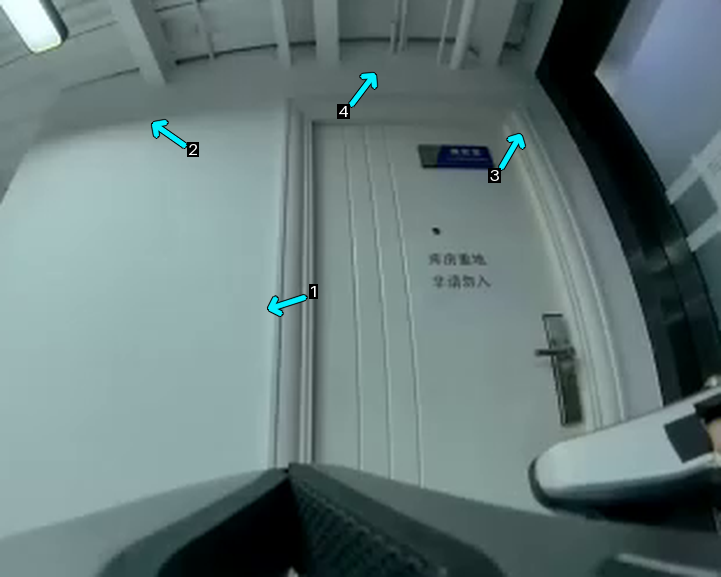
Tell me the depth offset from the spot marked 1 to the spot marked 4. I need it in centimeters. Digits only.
55
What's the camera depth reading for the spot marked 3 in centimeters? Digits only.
145
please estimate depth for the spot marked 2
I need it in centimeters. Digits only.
140
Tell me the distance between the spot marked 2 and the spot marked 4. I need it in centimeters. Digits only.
109
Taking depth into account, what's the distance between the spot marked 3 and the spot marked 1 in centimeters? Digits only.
128
